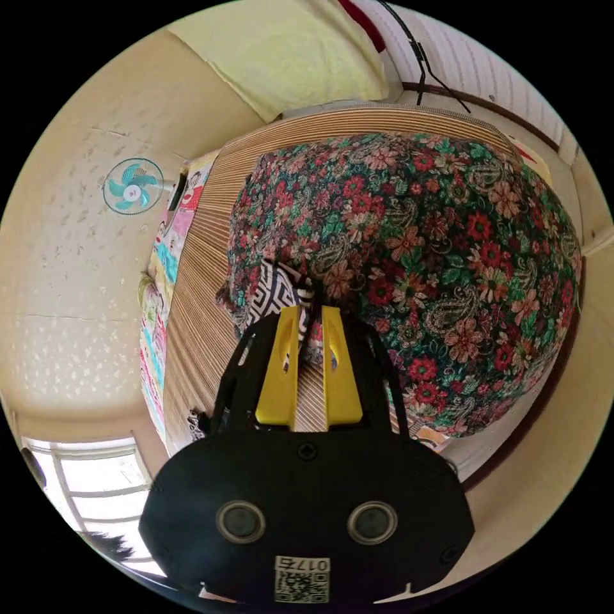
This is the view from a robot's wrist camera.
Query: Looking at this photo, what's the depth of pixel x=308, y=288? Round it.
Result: Roughly 21cm from the viewpoint.
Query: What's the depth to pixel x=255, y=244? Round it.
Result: It's about 29cm away.
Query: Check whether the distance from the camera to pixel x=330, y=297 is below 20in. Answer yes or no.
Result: yes
